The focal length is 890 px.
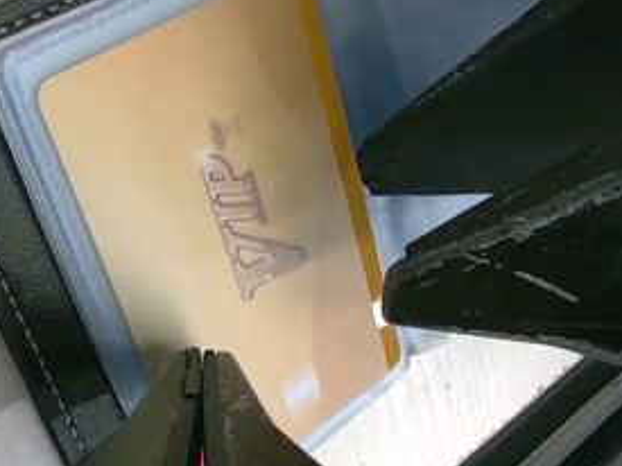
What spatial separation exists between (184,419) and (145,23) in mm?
63

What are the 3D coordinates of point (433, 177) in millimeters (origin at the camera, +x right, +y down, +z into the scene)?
(23, -10, 175)

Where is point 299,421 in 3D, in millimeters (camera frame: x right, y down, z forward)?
(-2, 37, 172)

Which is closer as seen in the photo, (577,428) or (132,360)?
(132,360)

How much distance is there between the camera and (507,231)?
13.7 cm

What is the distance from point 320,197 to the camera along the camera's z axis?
0.17 m

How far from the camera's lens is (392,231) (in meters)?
0.18

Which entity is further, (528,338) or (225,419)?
(528,338)

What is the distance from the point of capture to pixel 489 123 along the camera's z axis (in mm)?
168

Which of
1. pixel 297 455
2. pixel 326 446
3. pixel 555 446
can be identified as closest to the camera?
pixel 297 455

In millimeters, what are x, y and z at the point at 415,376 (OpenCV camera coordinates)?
(23, 33, 207)

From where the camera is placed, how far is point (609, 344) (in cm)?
14.8

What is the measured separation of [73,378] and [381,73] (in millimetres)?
81

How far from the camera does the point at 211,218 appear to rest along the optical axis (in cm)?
14.9

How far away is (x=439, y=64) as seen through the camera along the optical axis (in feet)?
0.60

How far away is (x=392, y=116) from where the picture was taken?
177 millimetres

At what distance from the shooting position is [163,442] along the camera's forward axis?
9.8cm

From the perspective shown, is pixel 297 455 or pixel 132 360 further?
pixel 132 360

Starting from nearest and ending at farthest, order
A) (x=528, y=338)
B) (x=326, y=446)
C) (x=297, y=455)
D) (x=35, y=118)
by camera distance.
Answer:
(x=297, y=455)
(x=35, y=118)
(x=528, y=338)
(x=326, y=446)

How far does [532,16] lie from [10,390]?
0.11 m

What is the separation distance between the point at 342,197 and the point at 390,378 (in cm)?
4.4

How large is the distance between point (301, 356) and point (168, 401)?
0.06m

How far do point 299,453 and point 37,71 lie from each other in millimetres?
68
